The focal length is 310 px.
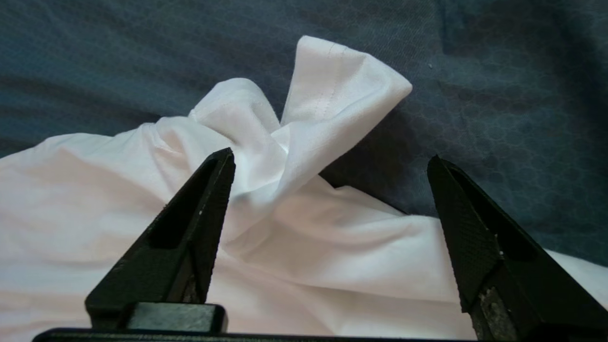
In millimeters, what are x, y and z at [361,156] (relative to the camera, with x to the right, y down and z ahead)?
(31, -9, 169)

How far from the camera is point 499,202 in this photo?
0.150m

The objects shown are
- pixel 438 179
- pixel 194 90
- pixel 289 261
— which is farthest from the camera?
pixel 194 90

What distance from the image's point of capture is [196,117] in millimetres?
155

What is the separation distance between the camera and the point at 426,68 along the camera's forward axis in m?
0.153

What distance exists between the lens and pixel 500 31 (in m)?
0.141

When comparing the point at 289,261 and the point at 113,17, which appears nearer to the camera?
the point at 289,261

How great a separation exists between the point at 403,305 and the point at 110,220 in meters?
0.204

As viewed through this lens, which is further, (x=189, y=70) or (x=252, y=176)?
(x=189, y=70)

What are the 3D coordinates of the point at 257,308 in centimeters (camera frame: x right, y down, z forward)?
(-3.0, 8.5, 19.0)

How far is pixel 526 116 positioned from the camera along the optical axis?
143 millimetres

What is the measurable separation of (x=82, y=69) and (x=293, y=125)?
194 mm

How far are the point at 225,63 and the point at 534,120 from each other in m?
0.171

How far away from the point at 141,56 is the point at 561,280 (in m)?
0.242

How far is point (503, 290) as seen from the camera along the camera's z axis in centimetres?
7.1

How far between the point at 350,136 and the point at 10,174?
30.7 centimetres

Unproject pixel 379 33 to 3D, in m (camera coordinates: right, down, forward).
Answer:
(0.038, -0.072, 0.159)

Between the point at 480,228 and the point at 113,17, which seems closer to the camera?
the point at 480,228

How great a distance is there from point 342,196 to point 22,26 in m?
0.293

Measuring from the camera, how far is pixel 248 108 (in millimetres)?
140

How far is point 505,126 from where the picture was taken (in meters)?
0.147

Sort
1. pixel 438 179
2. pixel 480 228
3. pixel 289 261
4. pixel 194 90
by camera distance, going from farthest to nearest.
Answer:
pixel 194 90
pixel 289 261
pixel 438 179
pixel 480 228

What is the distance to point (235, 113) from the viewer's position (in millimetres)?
142
